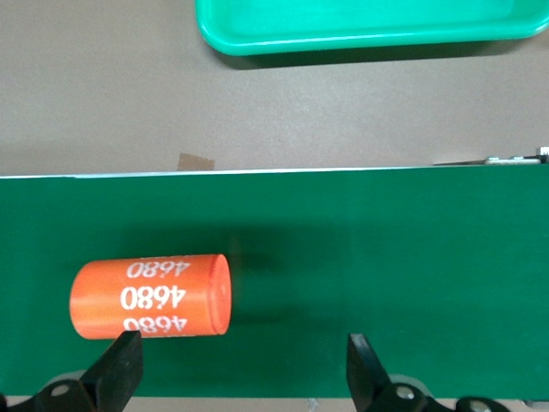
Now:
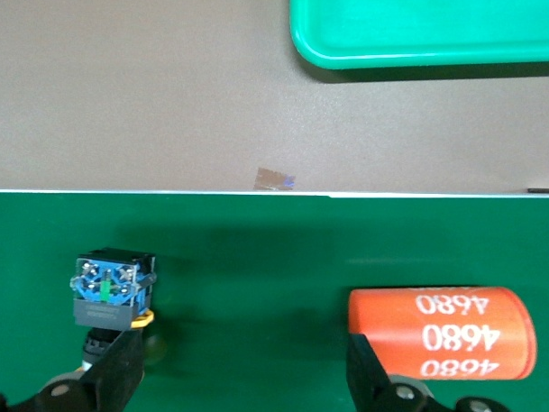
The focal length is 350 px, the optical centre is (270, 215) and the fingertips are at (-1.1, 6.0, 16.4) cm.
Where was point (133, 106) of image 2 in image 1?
[59, 97]
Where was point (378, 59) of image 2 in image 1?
[284, 45]
